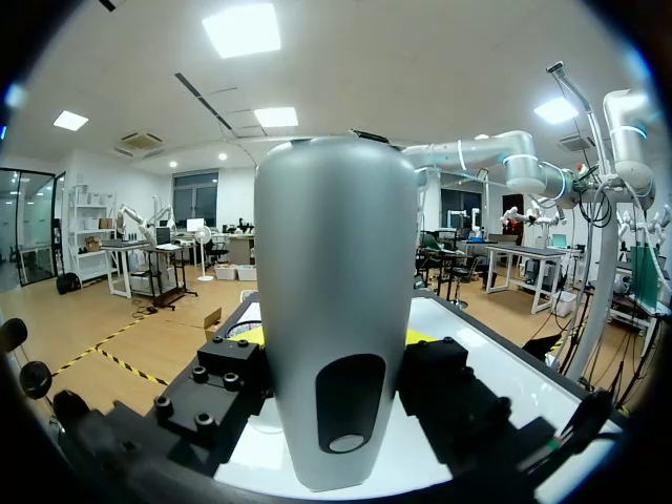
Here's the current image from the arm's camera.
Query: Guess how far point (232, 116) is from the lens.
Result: 102.8 in
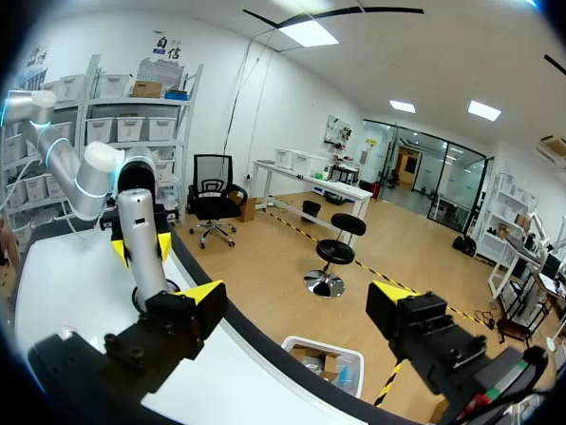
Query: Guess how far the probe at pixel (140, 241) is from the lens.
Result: 7.9 in
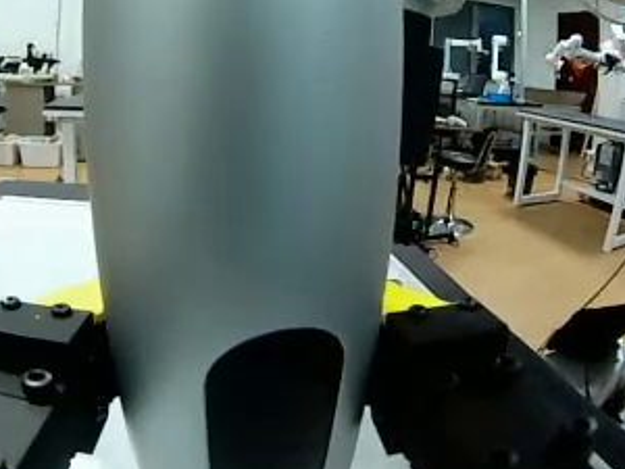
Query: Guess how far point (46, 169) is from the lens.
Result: 126.2 in
